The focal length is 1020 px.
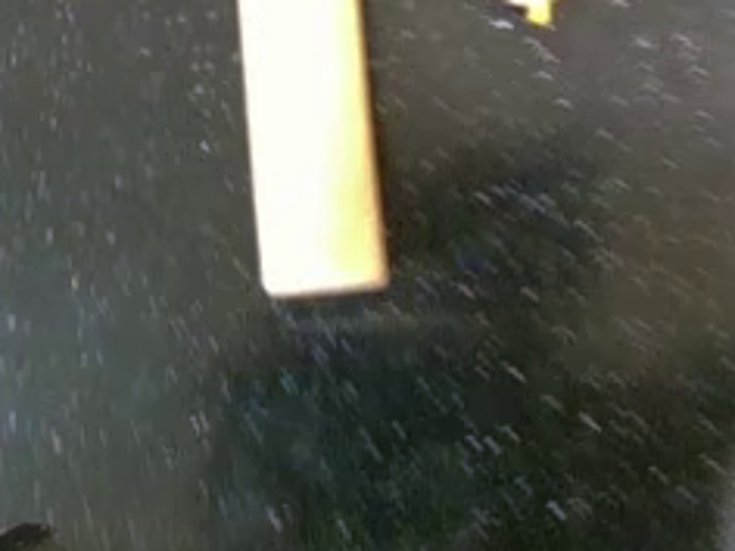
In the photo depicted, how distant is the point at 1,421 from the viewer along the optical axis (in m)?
0.154

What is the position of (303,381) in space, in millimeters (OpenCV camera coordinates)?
(-8, 15, 149)

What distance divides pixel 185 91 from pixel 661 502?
0.090 metres

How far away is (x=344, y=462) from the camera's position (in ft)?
0.487

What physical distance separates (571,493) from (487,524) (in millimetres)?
13

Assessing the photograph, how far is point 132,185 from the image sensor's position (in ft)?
0.497

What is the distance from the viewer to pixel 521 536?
0.478 ft

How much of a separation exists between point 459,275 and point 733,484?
50 mm

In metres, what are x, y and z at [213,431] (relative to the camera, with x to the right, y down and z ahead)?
(-0.021, 0.022, 0.150)

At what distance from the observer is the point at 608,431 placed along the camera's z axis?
14.4 cm

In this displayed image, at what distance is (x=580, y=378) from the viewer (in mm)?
144

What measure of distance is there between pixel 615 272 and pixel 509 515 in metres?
0.038

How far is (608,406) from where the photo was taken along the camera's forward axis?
0.144m

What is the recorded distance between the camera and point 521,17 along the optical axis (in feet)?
0.475

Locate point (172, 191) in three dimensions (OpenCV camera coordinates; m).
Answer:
(-0.026, -0.012, 0.151)

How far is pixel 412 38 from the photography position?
0.481 ft

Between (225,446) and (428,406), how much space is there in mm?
29

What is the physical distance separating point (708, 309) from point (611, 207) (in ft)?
0.067
